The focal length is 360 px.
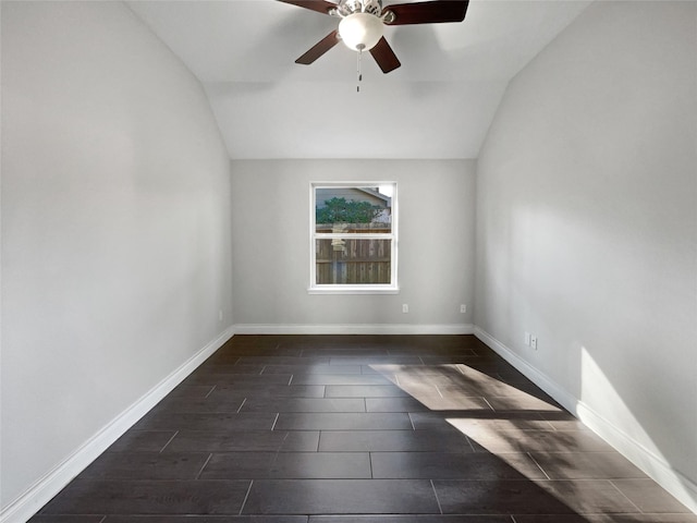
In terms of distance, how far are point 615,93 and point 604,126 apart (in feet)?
0.61

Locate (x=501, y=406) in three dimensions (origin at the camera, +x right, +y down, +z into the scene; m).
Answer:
(1.09, 1.03, 2.60)

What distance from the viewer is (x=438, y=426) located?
232 centimetres

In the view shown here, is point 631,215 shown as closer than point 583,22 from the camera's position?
Yes

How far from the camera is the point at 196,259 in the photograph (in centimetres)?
341

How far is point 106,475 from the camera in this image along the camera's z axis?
6.09ft

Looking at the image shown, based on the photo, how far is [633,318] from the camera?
6.51ft

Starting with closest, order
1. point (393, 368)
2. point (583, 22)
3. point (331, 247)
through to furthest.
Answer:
point (583, 22), point (393, 368), point (331, 247)

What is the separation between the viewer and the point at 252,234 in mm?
4555

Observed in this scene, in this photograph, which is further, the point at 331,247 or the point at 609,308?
the point at 331,247

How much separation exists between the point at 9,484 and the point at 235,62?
3115 mm

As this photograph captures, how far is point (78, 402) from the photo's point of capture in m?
1.90

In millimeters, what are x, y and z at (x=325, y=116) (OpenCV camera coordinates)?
(-249, -1546, 3881)

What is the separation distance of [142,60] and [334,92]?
172 centimetres

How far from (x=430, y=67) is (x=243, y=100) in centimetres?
187

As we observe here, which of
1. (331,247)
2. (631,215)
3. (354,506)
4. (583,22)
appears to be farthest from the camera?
(331,247)

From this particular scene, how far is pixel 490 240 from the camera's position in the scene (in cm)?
402

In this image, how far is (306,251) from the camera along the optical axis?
460 cm

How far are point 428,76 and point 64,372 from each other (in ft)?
11.3

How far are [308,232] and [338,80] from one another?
183 centimetres

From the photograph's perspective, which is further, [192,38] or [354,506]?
[192,38]

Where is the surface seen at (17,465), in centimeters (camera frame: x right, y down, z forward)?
(-140, 86, 154)

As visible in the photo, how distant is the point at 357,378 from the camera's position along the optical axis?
312 centimetres
